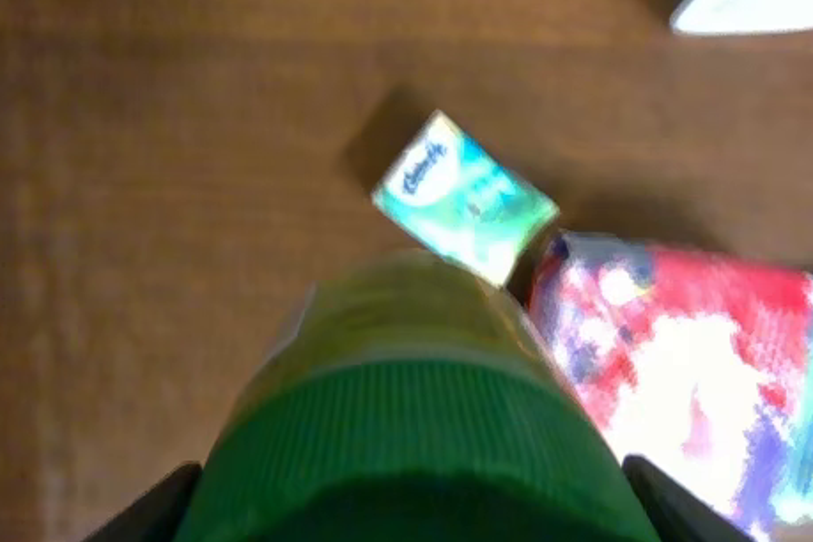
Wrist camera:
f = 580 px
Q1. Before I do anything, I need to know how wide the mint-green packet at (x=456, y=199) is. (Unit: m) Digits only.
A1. 0.049

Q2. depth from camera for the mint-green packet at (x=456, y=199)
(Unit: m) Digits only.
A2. 0.268

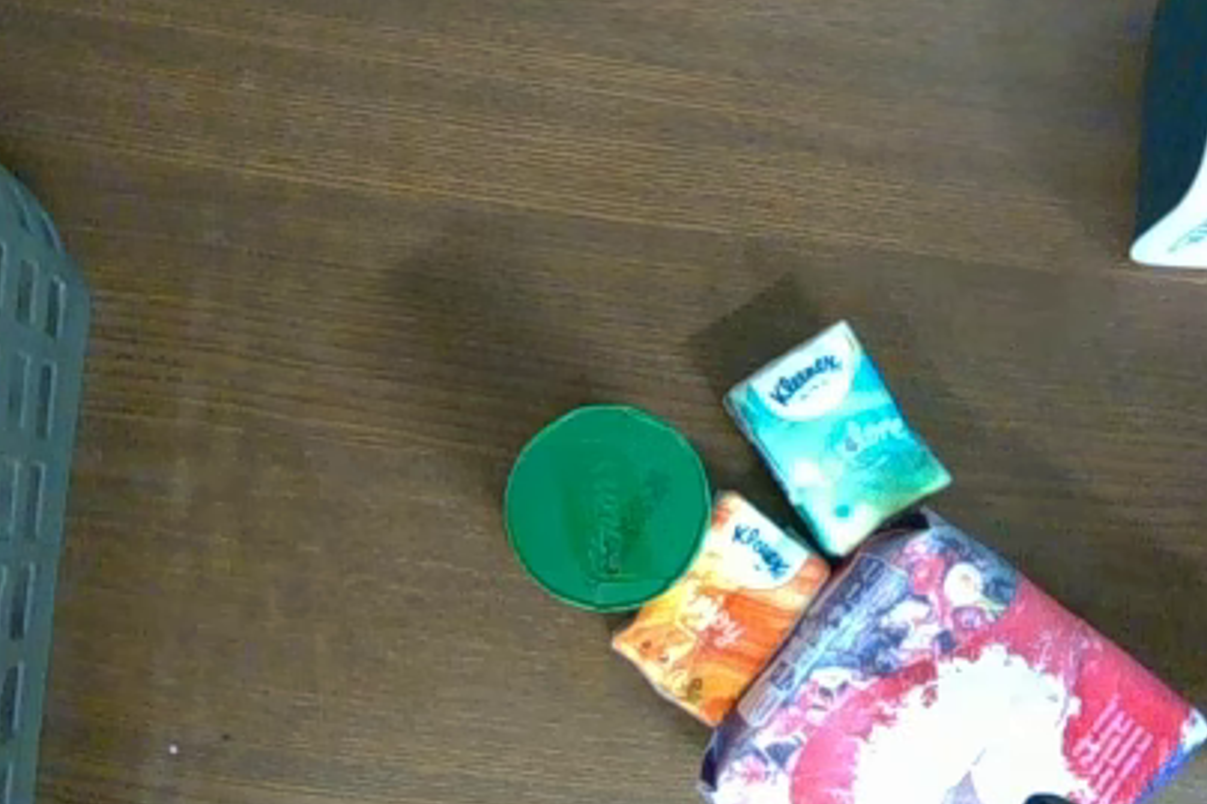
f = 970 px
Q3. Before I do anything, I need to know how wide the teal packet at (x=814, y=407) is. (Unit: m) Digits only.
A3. 0.050

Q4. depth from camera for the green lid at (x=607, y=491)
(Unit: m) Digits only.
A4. 0.310

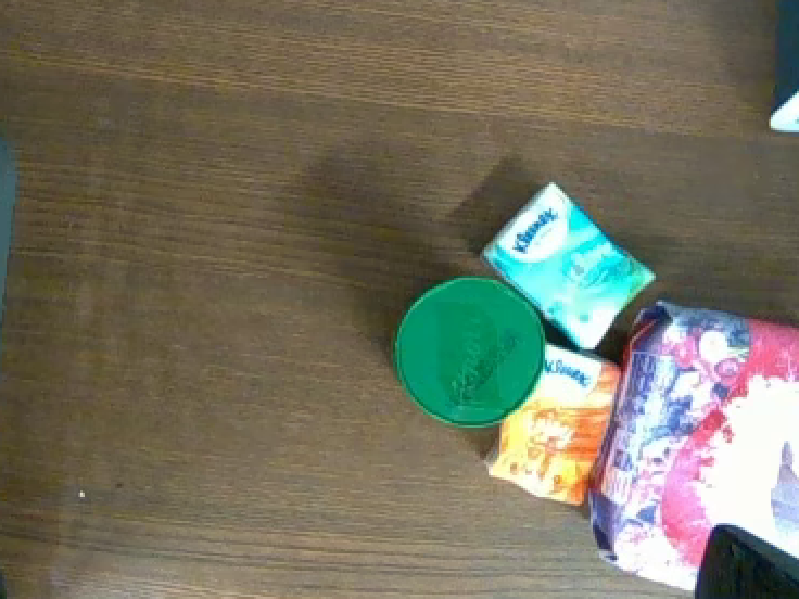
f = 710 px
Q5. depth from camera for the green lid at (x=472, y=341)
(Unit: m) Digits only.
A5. 0.310

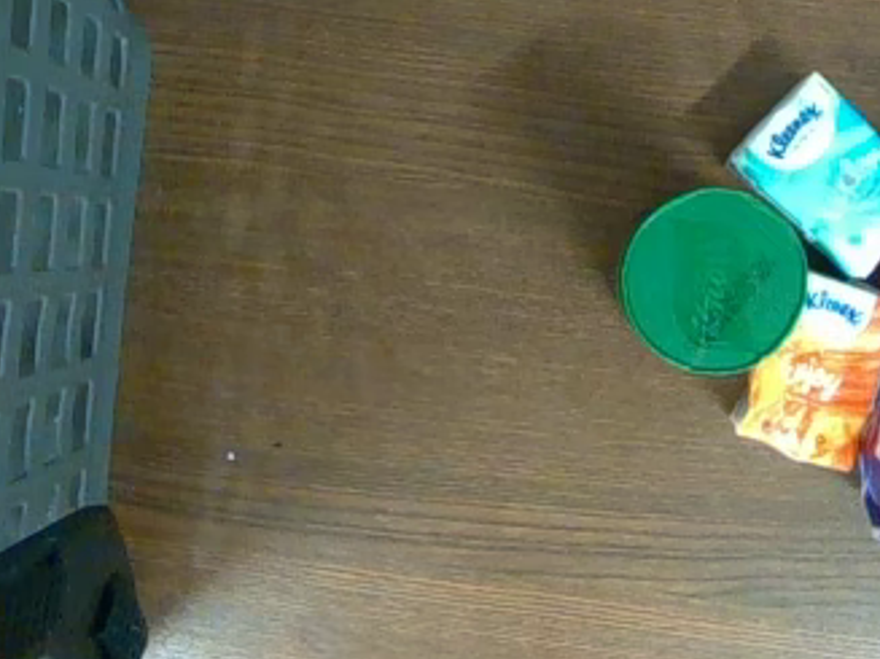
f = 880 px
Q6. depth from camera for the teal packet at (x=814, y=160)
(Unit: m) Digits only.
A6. 0.360

